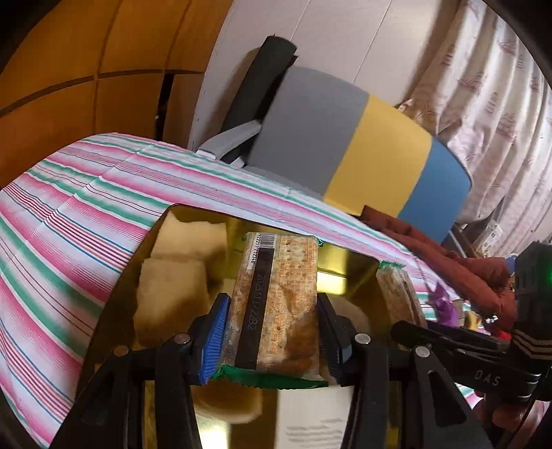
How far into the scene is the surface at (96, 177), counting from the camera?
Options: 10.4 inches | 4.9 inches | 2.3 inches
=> 10.4 inches
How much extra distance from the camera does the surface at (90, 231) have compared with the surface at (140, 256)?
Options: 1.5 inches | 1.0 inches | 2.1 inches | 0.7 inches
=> 1.5 inches
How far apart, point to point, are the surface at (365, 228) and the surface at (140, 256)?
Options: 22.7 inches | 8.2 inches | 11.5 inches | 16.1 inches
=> 16.1 inches
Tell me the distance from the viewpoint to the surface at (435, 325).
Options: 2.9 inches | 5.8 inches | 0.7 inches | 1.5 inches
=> 5.8 inches
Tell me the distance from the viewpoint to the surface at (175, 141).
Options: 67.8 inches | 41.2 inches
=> 41.2 inches
